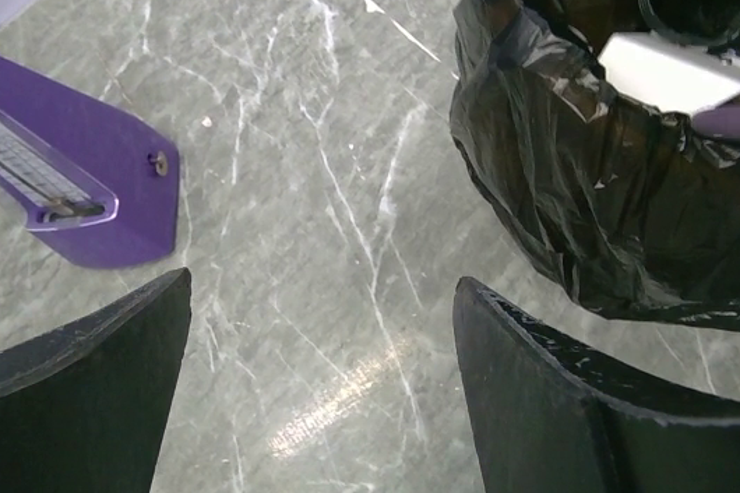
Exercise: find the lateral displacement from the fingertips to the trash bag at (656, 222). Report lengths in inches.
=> Right: 4.0 in
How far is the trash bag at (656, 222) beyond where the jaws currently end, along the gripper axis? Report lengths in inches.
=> 0.9 in
